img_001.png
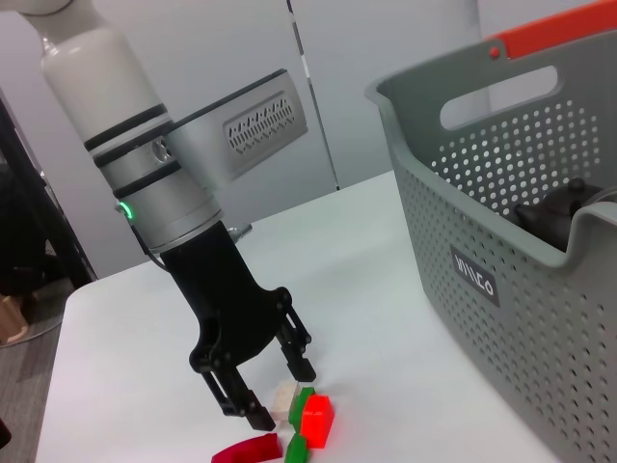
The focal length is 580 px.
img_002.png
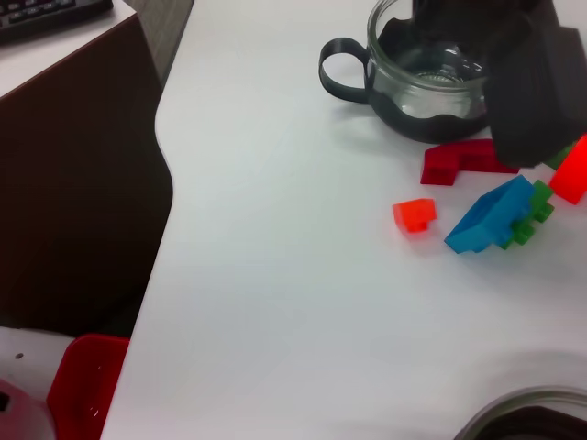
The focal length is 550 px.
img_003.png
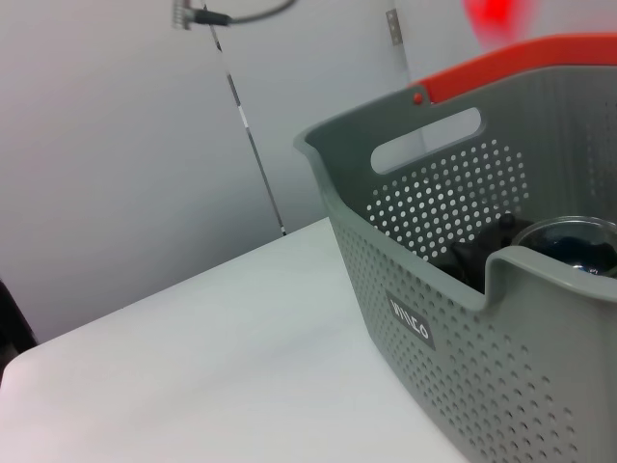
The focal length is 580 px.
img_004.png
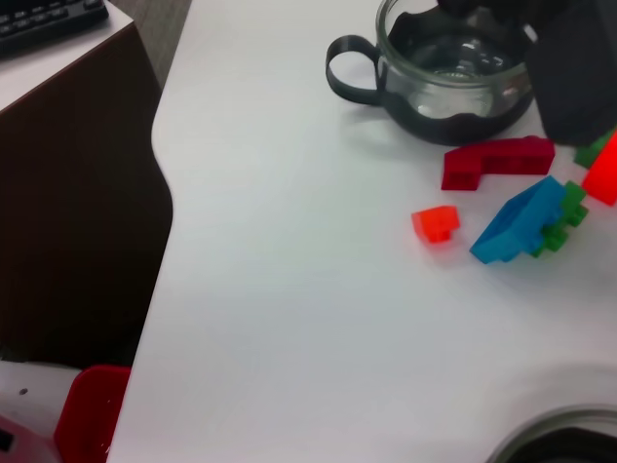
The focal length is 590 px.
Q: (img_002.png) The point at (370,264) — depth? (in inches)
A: approximately 10.0 in
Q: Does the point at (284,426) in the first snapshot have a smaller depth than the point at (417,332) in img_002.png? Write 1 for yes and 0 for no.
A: 0
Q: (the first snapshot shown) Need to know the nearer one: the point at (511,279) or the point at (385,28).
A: the point at (511,279)
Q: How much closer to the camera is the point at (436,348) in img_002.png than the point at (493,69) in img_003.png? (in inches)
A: 11.1 in
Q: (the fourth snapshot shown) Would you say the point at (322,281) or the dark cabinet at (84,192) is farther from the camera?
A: the dark cabinet at (84,192)
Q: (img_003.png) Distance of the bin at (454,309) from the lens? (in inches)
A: approximately 11.3 in
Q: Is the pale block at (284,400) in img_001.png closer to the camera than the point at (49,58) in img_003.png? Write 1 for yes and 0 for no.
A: 1
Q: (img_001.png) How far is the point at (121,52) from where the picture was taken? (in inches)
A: approximately 14.1 in
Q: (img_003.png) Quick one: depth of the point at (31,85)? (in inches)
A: approximately 29.9 in
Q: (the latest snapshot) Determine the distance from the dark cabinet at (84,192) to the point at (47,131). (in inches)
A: approximately 4.0 in
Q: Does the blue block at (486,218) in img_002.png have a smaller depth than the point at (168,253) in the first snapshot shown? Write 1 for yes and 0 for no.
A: 1
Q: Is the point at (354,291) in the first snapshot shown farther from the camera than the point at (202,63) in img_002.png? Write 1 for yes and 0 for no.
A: 1
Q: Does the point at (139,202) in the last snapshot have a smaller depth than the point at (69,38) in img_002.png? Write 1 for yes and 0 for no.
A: 0
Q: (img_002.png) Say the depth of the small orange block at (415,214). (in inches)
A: approximately 9.9 in
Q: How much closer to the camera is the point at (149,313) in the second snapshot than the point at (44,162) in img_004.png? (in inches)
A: 15.9 in
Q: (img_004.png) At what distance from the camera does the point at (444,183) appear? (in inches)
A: approximately 10.4 in
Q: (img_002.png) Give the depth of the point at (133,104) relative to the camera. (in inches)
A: approximately 28.5 in
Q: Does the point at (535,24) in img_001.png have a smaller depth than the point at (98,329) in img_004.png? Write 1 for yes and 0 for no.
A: 1
